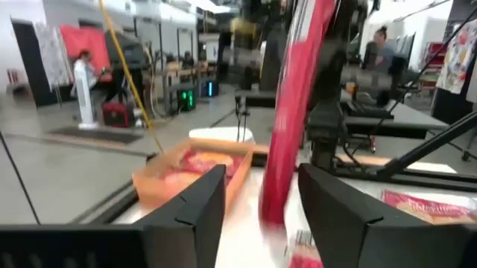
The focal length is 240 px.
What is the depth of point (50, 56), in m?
4.923
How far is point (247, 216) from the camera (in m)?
0.439
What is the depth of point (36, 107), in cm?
501.1
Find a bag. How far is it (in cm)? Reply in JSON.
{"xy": [118, 112], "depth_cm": 384.3}
